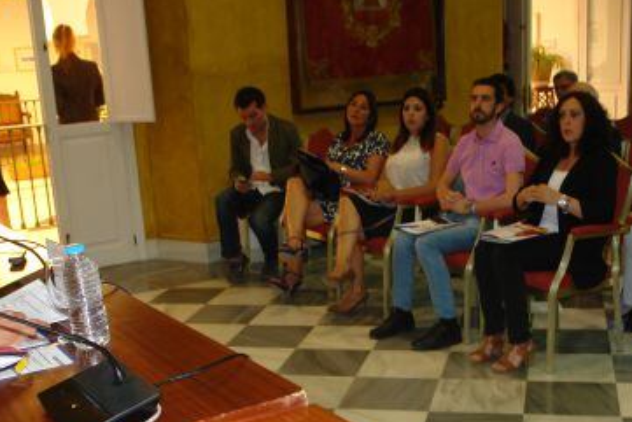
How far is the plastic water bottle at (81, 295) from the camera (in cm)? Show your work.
Edges: (72, 243), (92, 342)
Physical size ≈ 23.6 cm
Apparent size = √((92 − 72)² + (342 − 243)²) = 101 px
Focal length ≈ 920 px
Distance from the camera = focal length × physical size / apparent size = 920 × 23.6 / 101 = 215.0 cm
